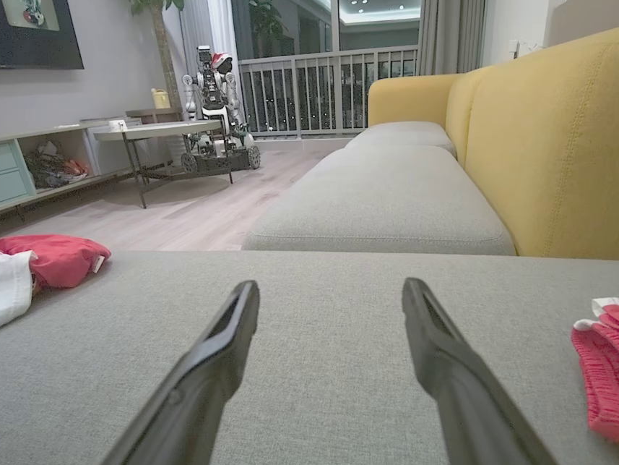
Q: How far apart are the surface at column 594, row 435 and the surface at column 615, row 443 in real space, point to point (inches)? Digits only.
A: 0.5
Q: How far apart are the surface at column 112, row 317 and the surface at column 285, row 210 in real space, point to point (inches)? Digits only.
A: 18.7
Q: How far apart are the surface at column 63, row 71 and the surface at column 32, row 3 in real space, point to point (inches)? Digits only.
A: 16.9
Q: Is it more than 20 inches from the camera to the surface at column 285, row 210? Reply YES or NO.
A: YES
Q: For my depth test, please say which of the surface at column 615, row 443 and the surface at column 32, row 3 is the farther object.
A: surface at column 32, row 3
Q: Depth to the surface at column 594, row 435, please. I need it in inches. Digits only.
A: 8.4
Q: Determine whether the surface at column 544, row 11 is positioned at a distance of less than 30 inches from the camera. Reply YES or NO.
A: NO
